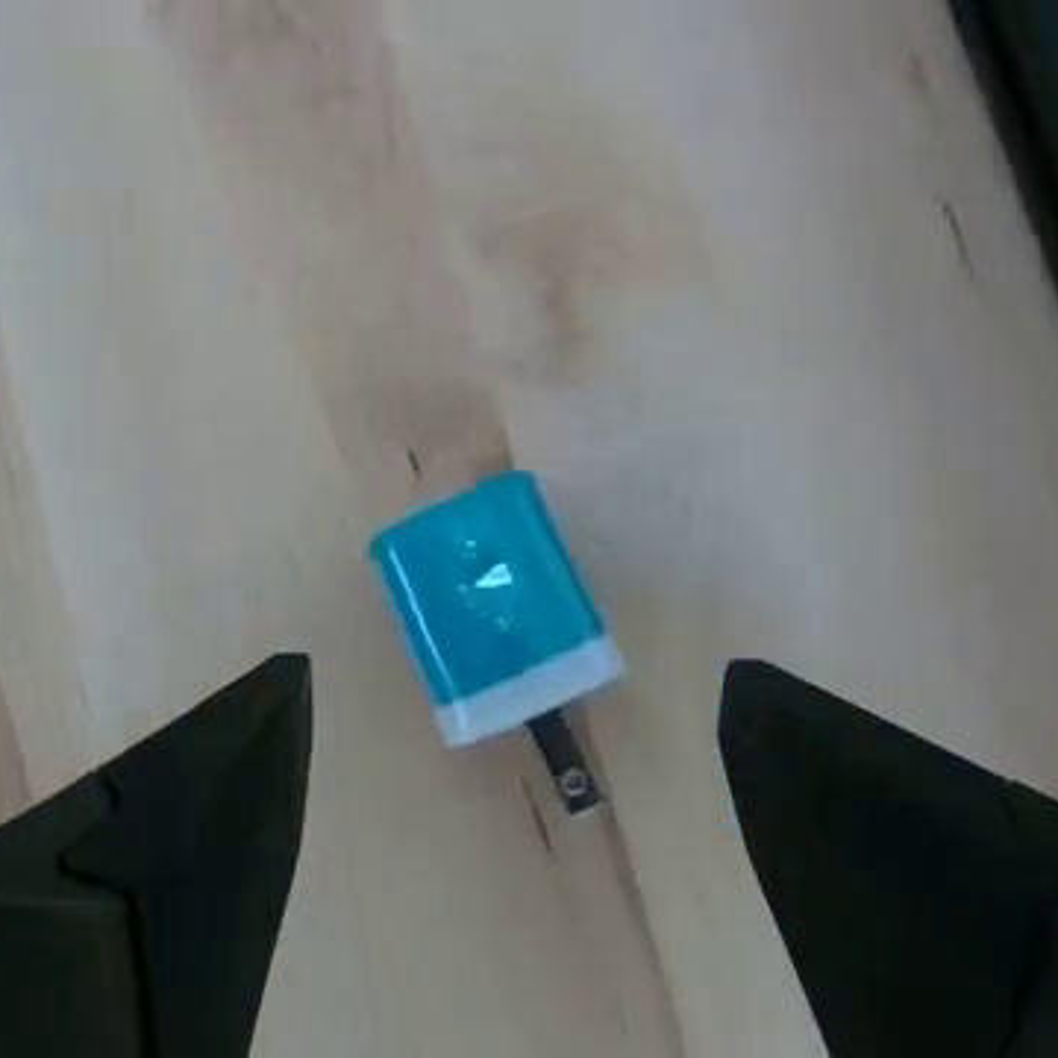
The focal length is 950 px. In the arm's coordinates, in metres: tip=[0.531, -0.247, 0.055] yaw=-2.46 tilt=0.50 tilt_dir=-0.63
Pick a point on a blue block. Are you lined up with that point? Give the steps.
Blue block: at (509, 645)
Spot straight below the gripper: (532, 690)
Error right in the image ≈ -0.003 m
Error up in the image ≈ 0.006 m
Image right, in the arm's axes = (cos(yaw), sin(yaw)) = (cos(-2.46), sin(-2.46)) = (-0.777, -0.630)
Image up, in the arm's axes = (-sin(yaw), cos(yaw)) = (0.630, -0.777)
Move = error right · image right + error up · image up = -0.003 · (-0.777, -0.630) + 0.006 · (0.630, -0.777) = (0.006, -0.003) m
Target = tip + move = (0.531, -0.247) + (0.006, -0.003) = (0.537, -0.250) m
Distance to move = √(0.006² + (-0.003)²) = 0.007 m
Lined up (within 0.02 m)? 0.007 < 0.02, so yes
